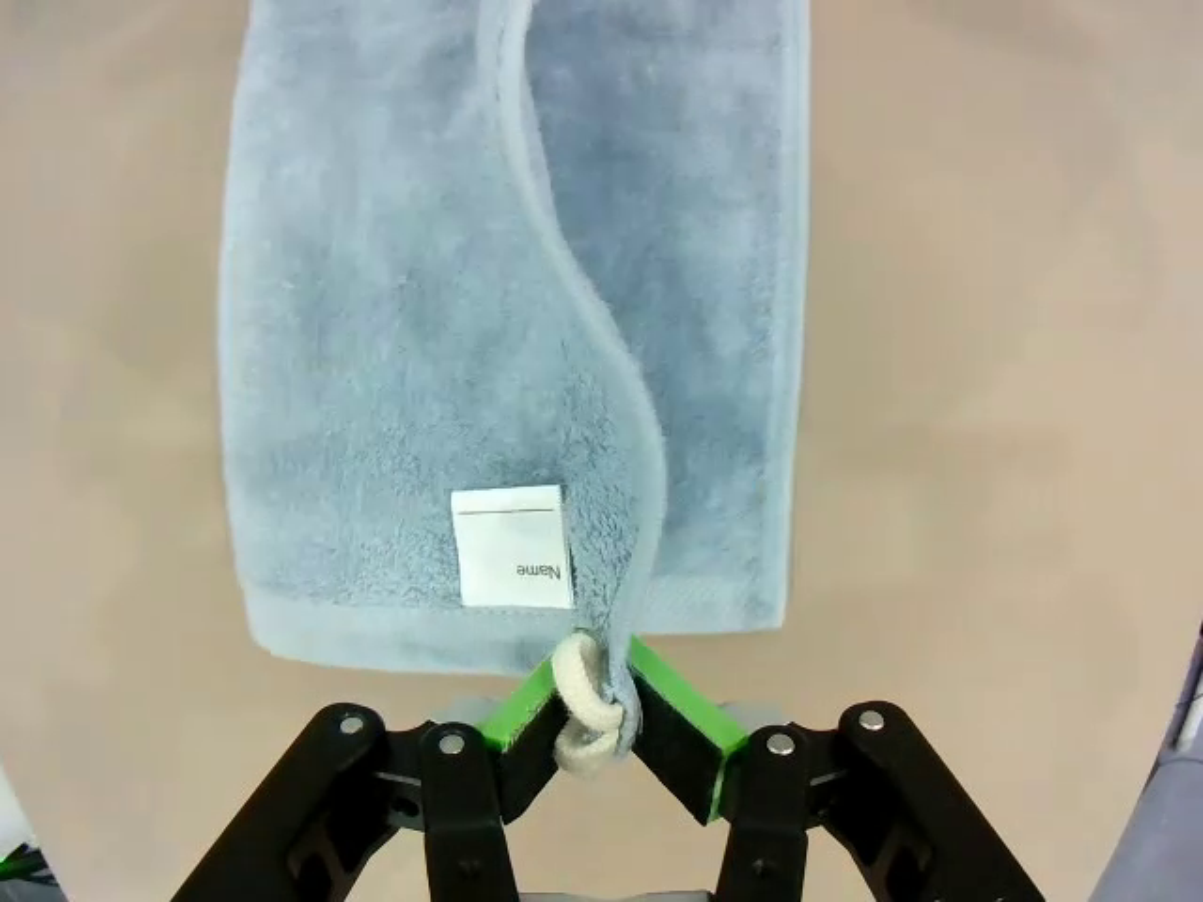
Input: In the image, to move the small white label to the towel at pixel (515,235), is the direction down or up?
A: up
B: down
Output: A
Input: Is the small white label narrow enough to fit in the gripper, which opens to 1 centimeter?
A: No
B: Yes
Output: A
